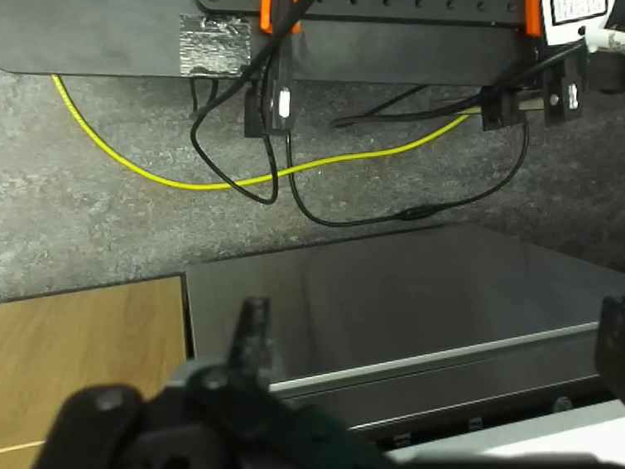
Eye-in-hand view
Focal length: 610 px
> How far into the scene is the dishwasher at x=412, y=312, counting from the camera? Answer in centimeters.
76.9
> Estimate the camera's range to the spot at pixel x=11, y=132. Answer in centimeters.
115.0
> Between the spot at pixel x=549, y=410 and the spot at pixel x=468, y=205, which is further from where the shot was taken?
spot at pixel x=468, y=205
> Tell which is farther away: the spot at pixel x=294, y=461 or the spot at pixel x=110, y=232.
spot at pixel x=110, y=232
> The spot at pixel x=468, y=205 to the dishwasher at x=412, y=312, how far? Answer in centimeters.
68.5
